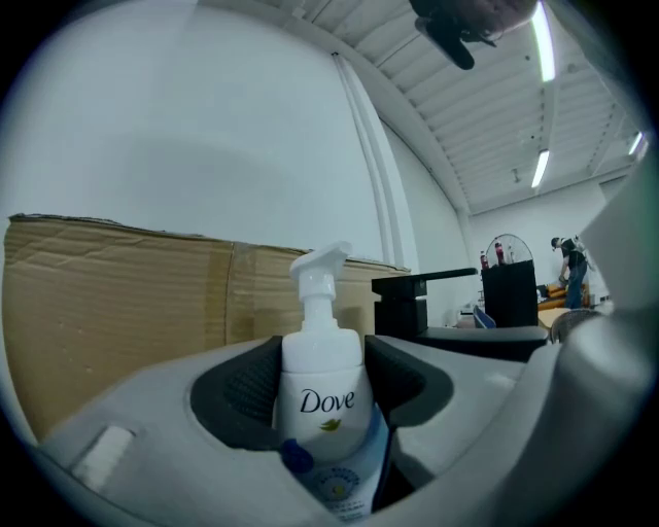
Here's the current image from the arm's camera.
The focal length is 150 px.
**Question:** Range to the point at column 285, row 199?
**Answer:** The camera is 20.2 centimeters from the point at column 285, row 199.

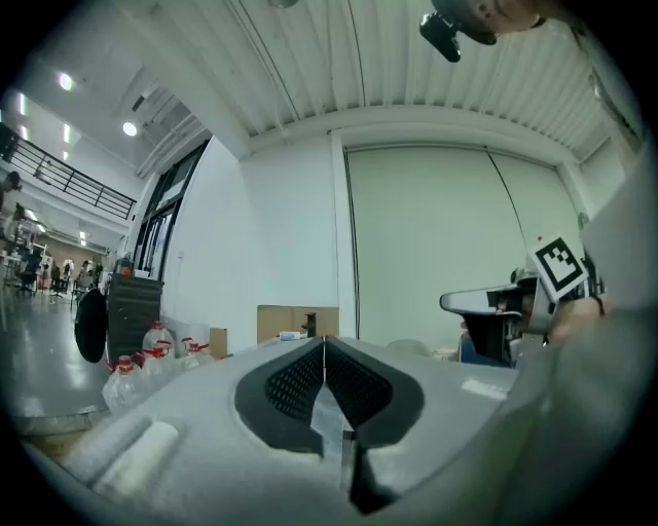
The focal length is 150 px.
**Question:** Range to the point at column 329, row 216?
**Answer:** The camera is 115.2 centimeters from the point at column 329, row 216.

